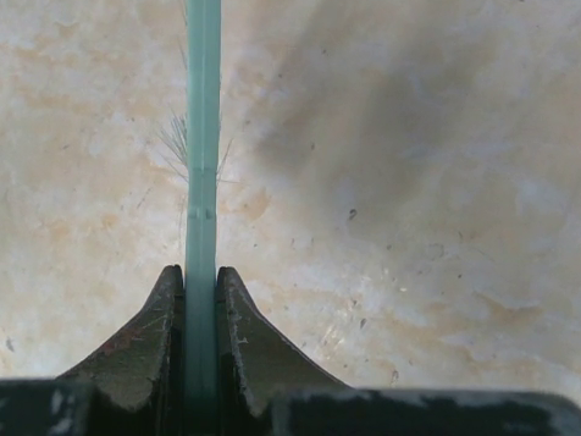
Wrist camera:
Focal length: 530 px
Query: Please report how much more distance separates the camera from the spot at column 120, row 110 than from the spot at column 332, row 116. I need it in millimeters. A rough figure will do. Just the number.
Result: 59
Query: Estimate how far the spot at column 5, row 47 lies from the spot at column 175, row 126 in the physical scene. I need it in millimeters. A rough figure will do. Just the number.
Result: 195
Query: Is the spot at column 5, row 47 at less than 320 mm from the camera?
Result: no
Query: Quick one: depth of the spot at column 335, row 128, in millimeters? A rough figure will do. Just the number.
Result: 295
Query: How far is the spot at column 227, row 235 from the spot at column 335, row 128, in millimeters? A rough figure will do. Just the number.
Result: 88
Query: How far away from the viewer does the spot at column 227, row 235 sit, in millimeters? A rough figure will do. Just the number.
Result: 315
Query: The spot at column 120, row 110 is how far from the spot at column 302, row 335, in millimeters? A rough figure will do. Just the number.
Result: 196
